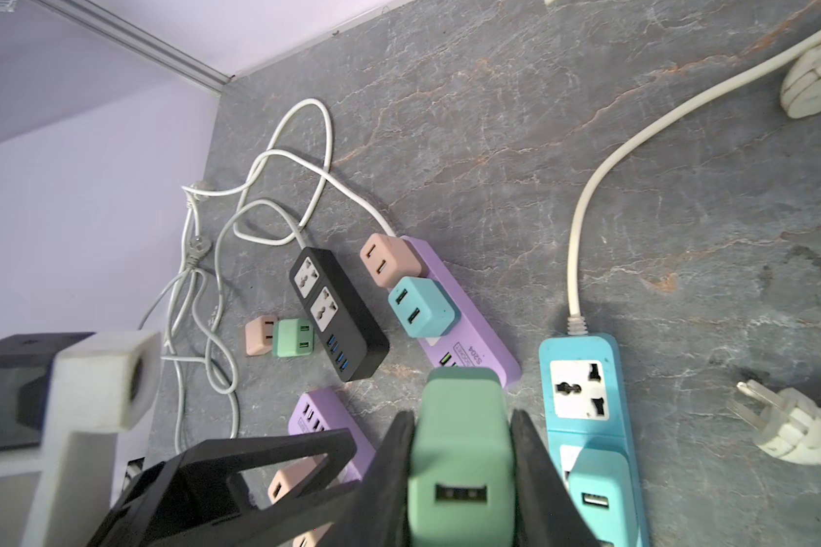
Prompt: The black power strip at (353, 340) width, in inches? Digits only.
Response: 2.3

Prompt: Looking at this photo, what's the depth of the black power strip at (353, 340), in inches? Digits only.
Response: 13.0

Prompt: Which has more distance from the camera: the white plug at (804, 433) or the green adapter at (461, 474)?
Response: white plug

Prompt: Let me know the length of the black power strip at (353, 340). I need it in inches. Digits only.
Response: 6.5

